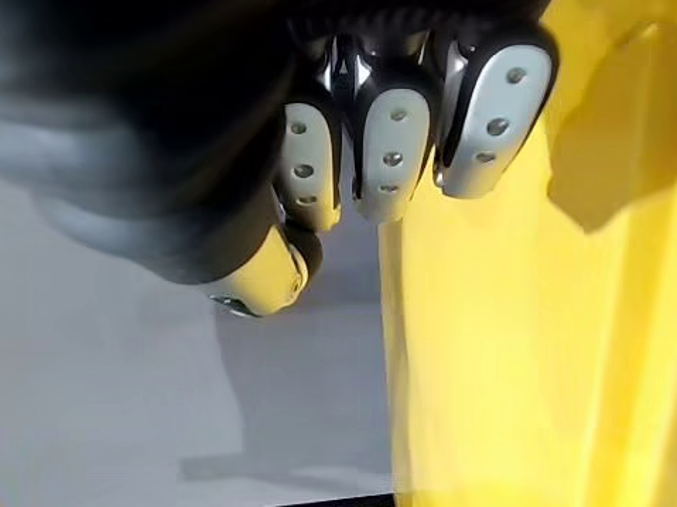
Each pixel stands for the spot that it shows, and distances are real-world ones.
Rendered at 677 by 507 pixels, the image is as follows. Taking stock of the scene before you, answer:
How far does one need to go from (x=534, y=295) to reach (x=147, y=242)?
146 mm

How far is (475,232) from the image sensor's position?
0.227 metres

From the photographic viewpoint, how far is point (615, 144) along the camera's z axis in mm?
113

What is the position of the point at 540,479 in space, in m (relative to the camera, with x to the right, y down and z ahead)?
(0.084, 0.093, 0.178)

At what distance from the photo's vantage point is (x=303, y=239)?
11.0 cm

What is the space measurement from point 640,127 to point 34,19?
0.401 ft

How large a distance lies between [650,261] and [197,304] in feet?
2.845

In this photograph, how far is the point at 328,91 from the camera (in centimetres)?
8.3

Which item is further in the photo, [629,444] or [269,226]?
[629,444]

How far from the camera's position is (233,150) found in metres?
0.060

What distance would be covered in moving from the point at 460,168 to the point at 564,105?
0.064 metres

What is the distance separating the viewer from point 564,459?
0.510ft

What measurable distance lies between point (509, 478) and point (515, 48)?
20.6 centimetres

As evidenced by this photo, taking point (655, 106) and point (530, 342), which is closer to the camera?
point (655, 106)

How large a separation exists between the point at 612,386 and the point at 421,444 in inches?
8.75

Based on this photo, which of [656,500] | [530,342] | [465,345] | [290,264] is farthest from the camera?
[465,345]

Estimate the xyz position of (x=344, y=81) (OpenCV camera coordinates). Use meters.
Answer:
(0.001, -0.035, 0.085)

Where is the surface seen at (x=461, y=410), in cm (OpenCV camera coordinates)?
(7.4, 9.3, 25.6)

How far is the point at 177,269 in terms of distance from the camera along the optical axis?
0.074 metres

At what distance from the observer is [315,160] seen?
9.0 centimetres

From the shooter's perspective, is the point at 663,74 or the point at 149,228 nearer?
the point at 149,228

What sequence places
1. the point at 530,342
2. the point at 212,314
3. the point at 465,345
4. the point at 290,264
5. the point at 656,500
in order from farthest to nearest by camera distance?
the point at 212,314 → the point at 465,345 → the point at 530,342 → the point at 656,500 → the point at 290,264

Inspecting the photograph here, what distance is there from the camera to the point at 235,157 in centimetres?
6.2
